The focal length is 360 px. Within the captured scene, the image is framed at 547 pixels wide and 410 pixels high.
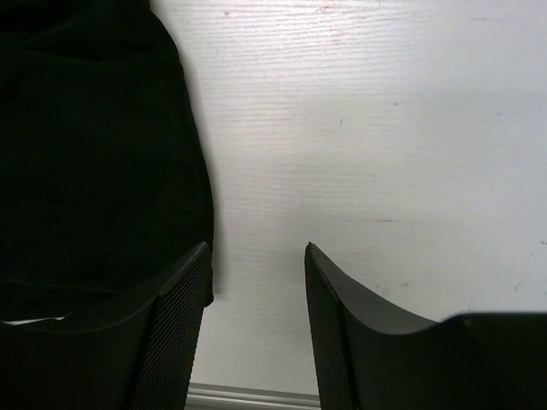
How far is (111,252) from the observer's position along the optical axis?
278 millimetres

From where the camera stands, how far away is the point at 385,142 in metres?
0.242

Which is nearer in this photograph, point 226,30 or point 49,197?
point 226,30

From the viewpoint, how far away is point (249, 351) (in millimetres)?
293

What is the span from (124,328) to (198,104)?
0.210 metres

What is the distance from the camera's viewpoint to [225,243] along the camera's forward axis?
273 millimetres

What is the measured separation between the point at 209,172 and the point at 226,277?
8.4 centimetres

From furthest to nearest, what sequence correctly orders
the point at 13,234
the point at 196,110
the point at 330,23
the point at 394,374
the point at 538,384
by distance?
the point at 13,234, the point at 196,110, the point at 330,23, the point at 394,374, the point at 538,384

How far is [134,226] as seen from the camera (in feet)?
0.885

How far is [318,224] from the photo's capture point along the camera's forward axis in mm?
261

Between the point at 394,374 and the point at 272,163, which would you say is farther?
the point at 272,163

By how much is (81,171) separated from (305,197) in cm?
16.8

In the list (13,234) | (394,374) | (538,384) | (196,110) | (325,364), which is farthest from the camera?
(13,234)

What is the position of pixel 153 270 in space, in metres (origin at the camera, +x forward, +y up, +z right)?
(0.276, -0.051, -0.094)

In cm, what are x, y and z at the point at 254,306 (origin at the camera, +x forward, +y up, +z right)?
(28.3, -8.1, -1.6)

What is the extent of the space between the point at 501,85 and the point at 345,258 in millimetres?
152

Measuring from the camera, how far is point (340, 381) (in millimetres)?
77

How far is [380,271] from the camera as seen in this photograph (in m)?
0.264

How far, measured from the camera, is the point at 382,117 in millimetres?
239

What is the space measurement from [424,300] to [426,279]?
1.7 centimetres

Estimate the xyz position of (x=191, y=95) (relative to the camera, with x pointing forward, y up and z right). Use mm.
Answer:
(251, 77, -58)

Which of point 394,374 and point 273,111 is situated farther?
point 273,111

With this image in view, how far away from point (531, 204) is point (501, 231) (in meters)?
0.026
